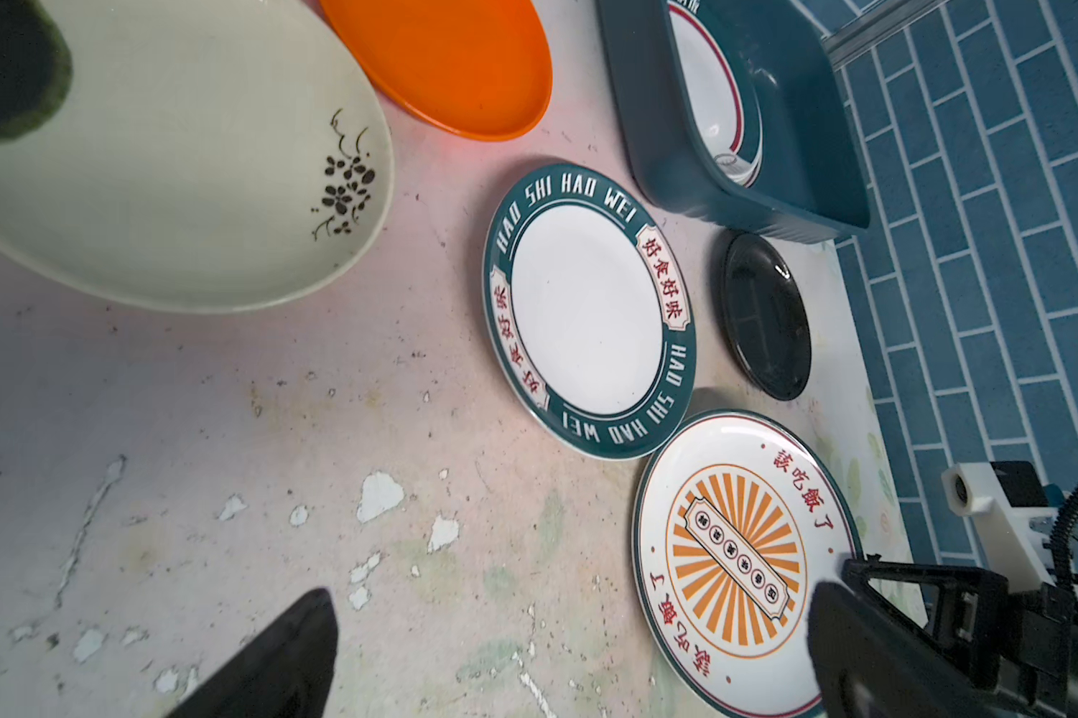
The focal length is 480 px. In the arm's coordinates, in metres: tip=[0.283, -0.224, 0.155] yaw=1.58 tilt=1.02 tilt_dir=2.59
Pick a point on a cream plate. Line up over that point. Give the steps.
Cream plate: pixel (179, 174)
Going straight down, the gripper lands at: (333, 560)
Error right in the image: about -0.079 m
Error up in the image: about 0.138 m
Image right, in the arm's axes = (cos(yaw), sin(yaw)) = (cos(1.58), sin(1.58)) = (-0.009, 1.000)
Image up, in the arm's axes = (-sin(yaw), cos(yaw)) = (-1.000, -0.009)
Move = error right * image right + error up * image up = -0.079 * (-0.009, 1.000) + 0.138 * (-1.000, -0.009) = (-0.137, -0.080) m
New position = tip + move = (0.283, -0.224) + (-0.137, -0.080) = (0.146, -0.304) m
Distance to move = sqrt((-0.137)^2 + (-0.080)^2) = 0.159 m
Lined up to begin with (within 0.02 m)? 0.159 >= 0.02, so no
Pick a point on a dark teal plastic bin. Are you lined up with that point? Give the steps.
Dark teal plastic bin: pixel (653, 118)
Going straight down, the gripper lands at: (333, 560)
Error right in the image: about 0.165 m
Error up in the image: about 0.268 m
Image right, in the arm's axes = (cos(yaw), sin(yaw)) = (cos(1.58), sin(1.58)) = (-0.009, 1.000)
Image up, in the arm's axes = (-sin(yaw), cos(yaw)) = (-1.000, -0.009)
Move = error right * image right + error up * image up = 0.165 * (-0.009, 1.000) + 0.268 * (-1.000, -0.009) = (-0.269, 0.163) m
New position = tip + move = (0.283, -0.224) + (-0.269, 0.163) = (0.014, -0.061) m
Distance to move = sqrt((-0.269)^2 + 0.163^2) = 0.315 m
Lined up (within 0.02 m)? 0.315 >= 0.02, so no
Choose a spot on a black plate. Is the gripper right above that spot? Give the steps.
Black plate: pixel (763, 306)
Going straight down, the gripper lands at: (333, 560)
Error right in the image: about 0.357 m
Error up in the image: about 0.187 m
Image right, in the arm's axes = (cos(yaw), sin(yaw)) = (cos(1.58), sin(1.58)) = (-0.009, 1.000)
Image up, in the arm's axes = (-sin(yaw), cos(yaw)) = (-1.000, -0.009)
Move = error right * image right + error up * image up = 0.357 * (-0.009, 1.000) + 0.187 * (-1.000, -0.009) = (-0.190, 0.355) m
New position = tip + move = (0.283, -0.224) + (-0.190, 0.355) = (0.093, 0.131) m
Distance to move = sqrt((-0.190)^2 + 0.355^2) = 0.403 m
Lined up (within 0.02 m)? 0.403 >= 0.02, so no
